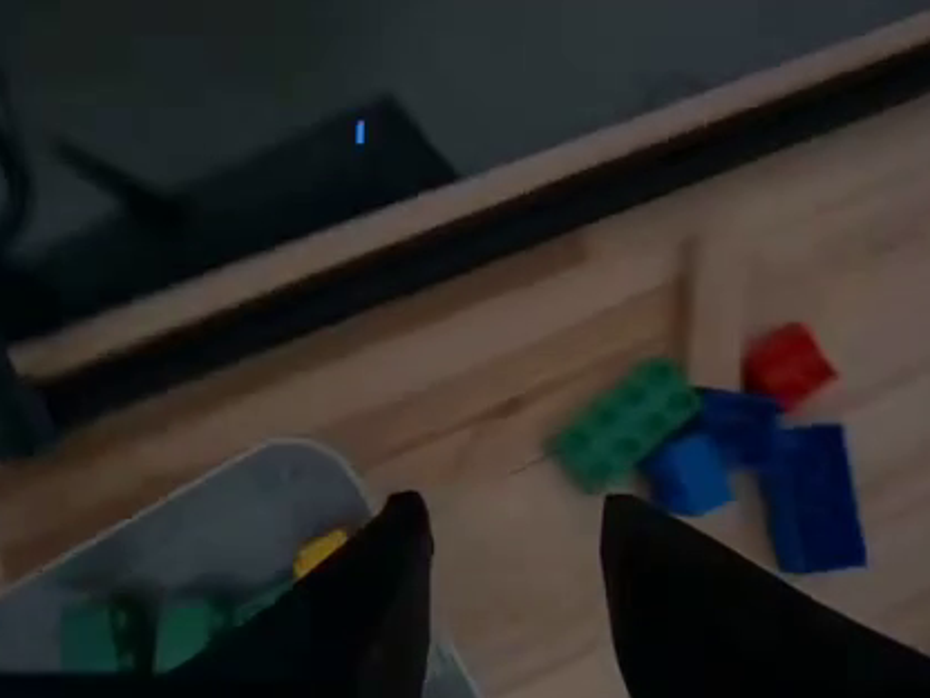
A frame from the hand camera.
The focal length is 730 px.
Q1. Is a left pan the correct fix for the green brick seen at column 624, row 423 being off-centre?
A1. no

Q2. With respect to the green brick seen at column 624, row 423, does a leftward slide of the gripper in the camera image move it away from it or toward it?
A2. away from it

Q3. Would the square blue brick seen at column 685, row 470 survive a crop that discards everything to the left of the gripper?
A3. yes

Q4. Which vertical edge of the picture, right or left, is nearest to the square blue brick seen at column 685, row 470?
A4. right

